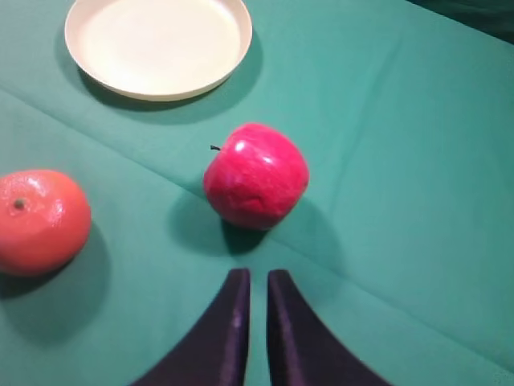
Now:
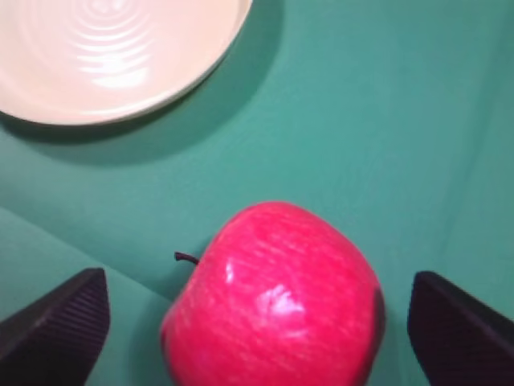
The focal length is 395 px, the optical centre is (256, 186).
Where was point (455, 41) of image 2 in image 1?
[350, 90]
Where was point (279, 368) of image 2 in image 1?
[260, 178]
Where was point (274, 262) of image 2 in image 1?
[259, 143]
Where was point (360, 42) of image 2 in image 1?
[300, 85]
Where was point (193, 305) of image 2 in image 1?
[222, 158]
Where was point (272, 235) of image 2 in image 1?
[258, 136]
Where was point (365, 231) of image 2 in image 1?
hidden
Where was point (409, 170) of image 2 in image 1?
[324, 148]
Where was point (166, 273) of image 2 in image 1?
[187, 189]
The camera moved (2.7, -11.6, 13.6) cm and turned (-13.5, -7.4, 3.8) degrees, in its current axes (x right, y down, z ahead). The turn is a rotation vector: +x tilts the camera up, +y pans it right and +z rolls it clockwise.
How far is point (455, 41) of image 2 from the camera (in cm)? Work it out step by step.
Same point in image 1: (350, 90)
Lens distortion: small
Corrected for the turn = (350, 90) rotated by (13.5, 7.4, -3.8) degrees = (407, -32)
Disparity in y = -32 - 41 = -73 px
Pixels from centre = -32 - 186 = -218 px
Depth = (focal length · move down - pixels from centre · move ahead) / disparity = (395 · (-11.6) - (-218) · 13.6) / (-73) = (-4582 - (-2964.8)) / (-73) = -1617.2 / (-73) = 22.2 cm
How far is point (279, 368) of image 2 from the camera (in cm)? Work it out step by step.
Same point in image 1: (260, 178)
Lens distortion: small
Corrected for the turn = (260, 178) rotated by (13.5, 7.4, -3.8) degrees = (309, 80)
Disparity in y = 80 - 368 = -288 px
Pixels from centre = 80 - 186 = -106 px
Depth = (focal length · move down - pixels from centre · move ahead) / disparity = (395 · (-11.6) - (-106) · 13.6) / (-288) = (-4582 - (-1441.6)) / (-288) = -3140.4 / (-288) = 10.9 cm
